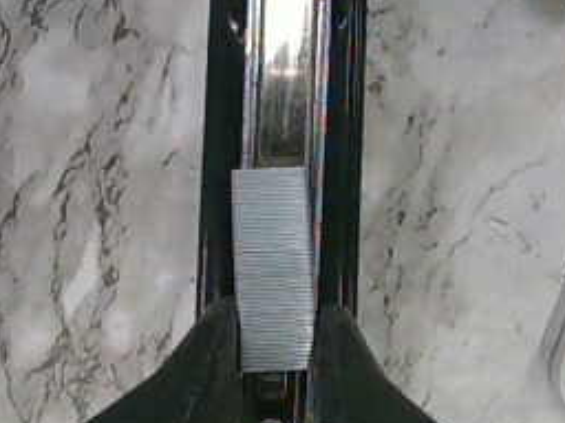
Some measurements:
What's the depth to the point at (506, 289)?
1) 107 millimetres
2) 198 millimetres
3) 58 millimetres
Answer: 2
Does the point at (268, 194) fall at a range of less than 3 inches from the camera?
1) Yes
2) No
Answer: 2
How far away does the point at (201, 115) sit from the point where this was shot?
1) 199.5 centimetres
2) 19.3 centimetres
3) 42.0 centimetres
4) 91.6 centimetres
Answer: 2
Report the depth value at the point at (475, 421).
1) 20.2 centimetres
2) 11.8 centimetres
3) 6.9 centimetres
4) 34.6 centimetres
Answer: 1
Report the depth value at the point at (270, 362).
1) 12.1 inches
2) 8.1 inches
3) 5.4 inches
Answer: 3
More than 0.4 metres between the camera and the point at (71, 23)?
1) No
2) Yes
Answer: 1
